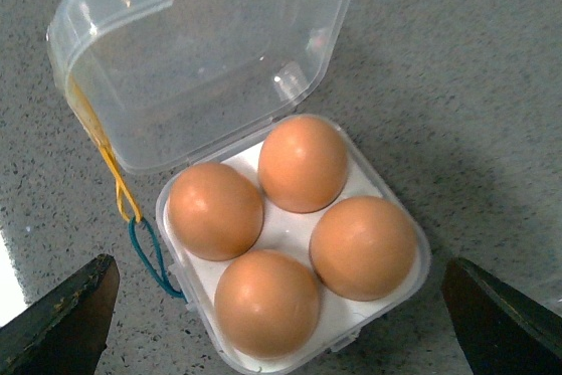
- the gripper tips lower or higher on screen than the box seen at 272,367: higher
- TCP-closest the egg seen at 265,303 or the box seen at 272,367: egg
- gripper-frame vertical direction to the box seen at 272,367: down
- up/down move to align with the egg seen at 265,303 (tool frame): down by 4.1 cm
